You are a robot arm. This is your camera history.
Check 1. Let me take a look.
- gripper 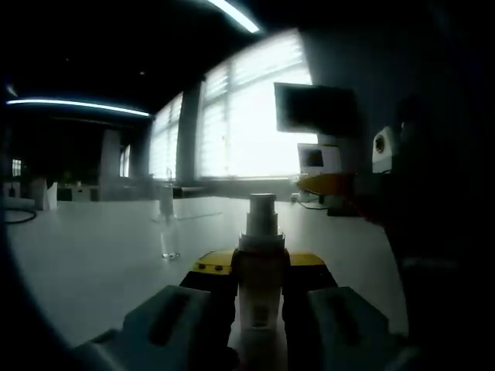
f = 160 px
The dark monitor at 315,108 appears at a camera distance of 94.7 cm.
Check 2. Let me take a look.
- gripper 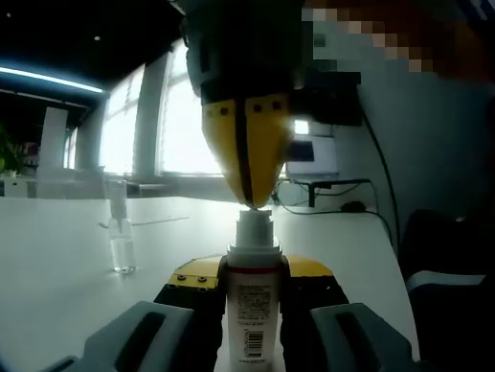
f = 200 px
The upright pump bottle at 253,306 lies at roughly 9.1 cm from the camera.
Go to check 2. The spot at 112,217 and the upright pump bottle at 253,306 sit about 21.5 cm from each other.
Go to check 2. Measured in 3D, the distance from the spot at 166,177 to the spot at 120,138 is 144.3 cm.
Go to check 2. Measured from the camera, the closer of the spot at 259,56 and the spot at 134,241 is the spot at 259,56.
